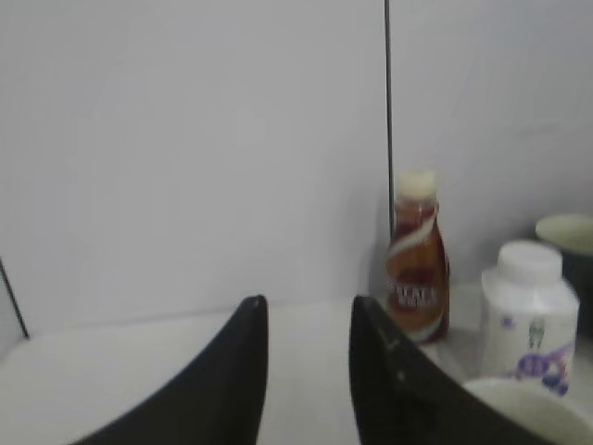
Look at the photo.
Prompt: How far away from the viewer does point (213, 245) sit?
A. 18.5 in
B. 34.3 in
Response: A

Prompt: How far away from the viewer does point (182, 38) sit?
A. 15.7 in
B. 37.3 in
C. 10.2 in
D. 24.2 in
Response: A

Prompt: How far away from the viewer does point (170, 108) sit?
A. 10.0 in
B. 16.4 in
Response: B

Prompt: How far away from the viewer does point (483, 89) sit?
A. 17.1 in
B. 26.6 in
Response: A

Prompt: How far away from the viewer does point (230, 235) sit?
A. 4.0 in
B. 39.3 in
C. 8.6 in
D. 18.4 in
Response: D

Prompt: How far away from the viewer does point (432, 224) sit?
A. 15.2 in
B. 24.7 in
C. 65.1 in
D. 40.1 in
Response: A

